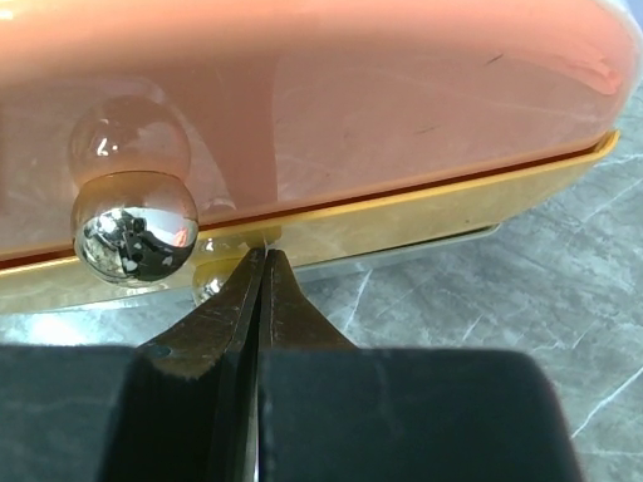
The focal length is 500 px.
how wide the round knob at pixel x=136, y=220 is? 24 millimetres
